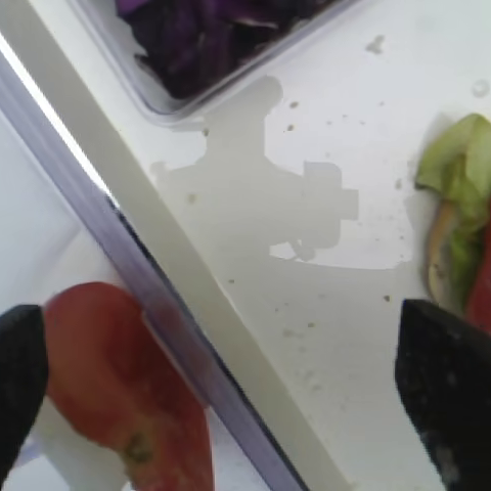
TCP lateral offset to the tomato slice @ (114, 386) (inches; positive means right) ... -1.3
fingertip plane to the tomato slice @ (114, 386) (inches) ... 0.8
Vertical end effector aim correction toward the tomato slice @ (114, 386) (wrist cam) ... down
